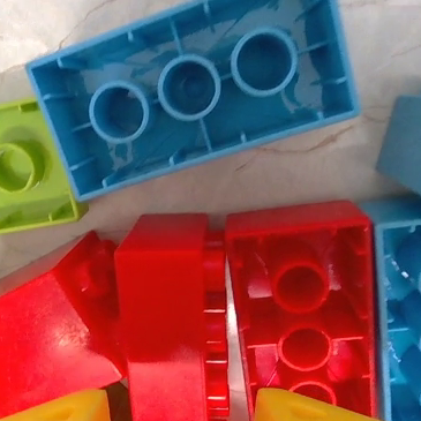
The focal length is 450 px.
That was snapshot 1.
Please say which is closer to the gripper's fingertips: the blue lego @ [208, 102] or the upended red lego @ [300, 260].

the upended red lego

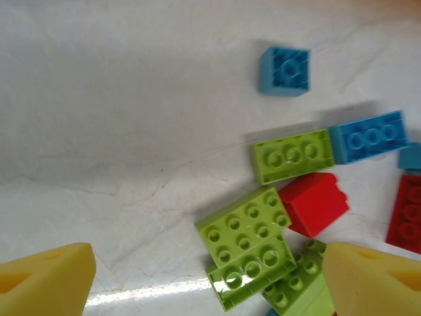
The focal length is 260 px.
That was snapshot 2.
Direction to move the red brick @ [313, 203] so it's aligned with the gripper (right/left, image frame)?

left

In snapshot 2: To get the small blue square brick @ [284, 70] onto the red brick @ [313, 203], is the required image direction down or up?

down

